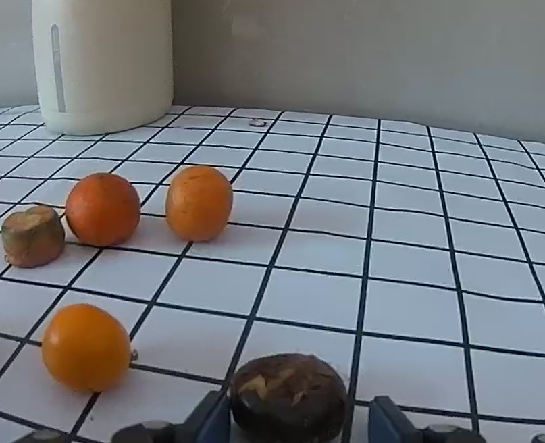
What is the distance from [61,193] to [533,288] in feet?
0.993

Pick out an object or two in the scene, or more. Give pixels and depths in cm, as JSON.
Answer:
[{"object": "dark brown wrinkled fruit", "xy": [288, 401], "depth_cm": 13.4}]

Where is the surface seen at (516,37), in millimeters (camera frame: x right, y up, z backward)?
(231, 186, -427)

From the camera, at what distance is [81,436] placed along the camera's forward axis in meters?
0.156

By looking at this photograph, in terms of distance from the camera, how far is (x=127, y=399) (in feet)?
0.569

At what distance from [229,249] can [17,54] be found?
0.462 metres

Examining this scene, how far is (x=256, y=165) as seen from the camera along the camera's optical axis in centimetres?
36.8

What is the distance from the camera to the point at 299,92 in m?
0.501

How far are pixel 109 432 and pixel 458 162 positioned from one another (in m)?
0.335

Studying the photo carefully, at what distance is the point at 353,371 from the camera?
0.187 meters

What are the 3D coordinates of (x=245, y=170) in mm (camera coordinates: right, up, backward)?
(-19, 37, -361)

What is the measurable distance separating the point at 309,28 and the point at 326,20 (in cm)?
1.8

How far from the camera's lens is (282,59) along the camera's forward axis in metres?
0.489

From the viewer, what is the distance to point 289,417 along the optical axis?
0.438 feet

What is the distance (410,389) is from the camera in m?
0.178

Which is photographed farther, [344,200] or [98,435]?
[344,200]

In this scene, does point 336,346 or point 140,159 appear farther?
point 140,159

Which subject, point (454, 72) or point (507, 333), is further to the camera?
point (454, 72)
